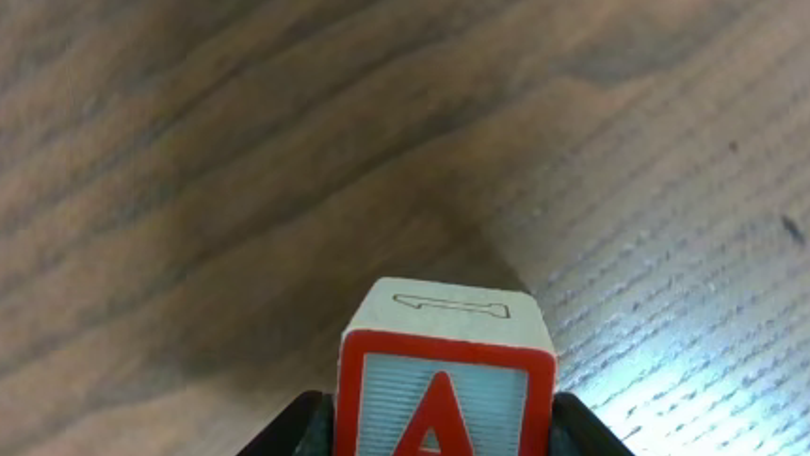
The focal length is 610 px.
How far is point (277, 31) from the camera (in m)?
0.109
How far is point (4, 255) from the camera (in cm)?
11.7
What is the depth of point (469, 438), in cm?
8.4
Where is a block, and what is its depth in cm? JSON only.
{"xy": [447, 347], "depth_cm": 8.4}
